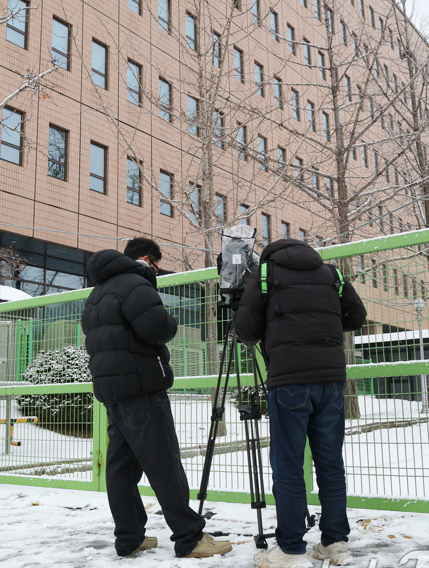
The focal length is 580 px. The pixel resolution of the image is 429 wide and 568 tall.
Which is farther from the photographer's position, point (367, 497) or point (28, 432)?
point (28, 432)

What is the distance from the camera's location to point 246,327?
3.49 metres

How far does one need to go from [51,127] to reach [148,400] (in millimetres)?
18841

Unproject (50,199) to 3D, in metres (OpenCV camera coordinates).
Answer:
(-5.75, -2.97, 20.06)

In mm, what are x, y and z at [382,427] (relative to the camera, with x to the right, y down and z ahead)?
(1249, 1066, 4324)

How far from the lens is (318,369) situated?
330cm

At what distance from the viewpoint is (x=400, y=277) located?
437cm

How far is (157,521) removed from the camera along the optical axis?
15.4 feet

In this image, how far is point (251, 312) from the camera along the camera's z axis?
137 inches

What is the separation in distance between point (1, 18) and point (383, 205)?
1342 centimetres

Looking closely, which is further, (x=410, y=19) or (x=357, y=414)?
(x=410, y=19)

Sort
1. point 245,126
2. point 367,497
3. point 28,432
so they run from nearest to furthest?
point 367,497 < point 28,432 < point 245,126

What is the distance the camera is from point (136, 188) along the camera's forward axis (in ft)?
76.9

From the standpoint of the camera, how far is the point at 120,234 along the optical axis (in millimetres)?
22446

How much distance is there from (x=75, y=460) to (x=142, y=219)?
1783 cm

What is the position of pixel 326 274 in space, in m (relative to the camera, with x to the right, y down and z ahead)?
(0.68, -0.06, 3.50)

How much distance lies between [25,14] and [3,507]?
18.4 m

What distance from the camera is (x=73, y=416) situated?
6002mm

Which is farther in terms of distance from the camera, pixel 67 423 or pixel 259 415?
pixel 67 423

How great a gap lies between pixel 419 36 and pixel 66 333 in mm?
11982

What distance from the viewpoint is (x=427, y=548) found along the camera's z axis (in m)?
3.47

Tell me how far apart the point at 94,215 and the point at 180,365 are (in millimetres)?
16881

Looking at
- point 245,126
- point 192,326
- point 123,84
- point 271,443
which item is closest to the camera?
point 271,443
